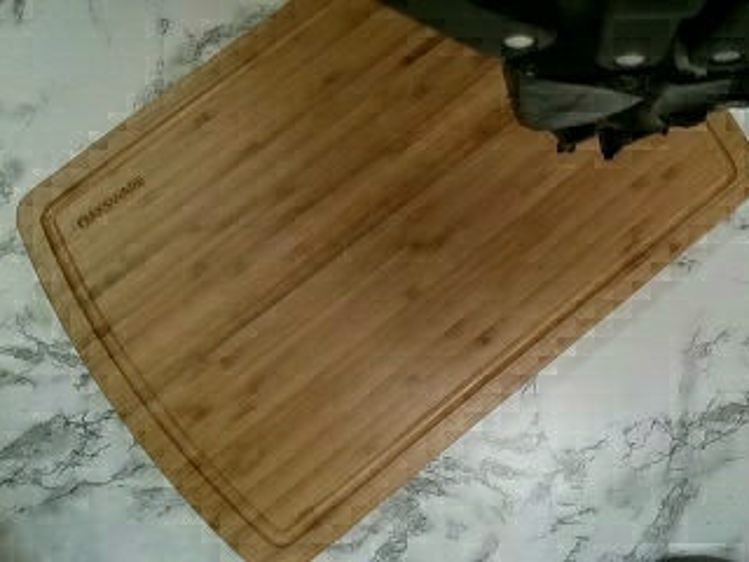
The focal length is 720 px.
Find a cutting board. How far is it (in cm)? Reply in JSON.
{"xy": [345, 282], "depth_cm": 45.2}
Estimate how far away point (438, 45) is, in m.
0.480
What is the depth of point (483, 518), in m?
0.444
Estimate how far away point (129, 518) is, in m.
0.438
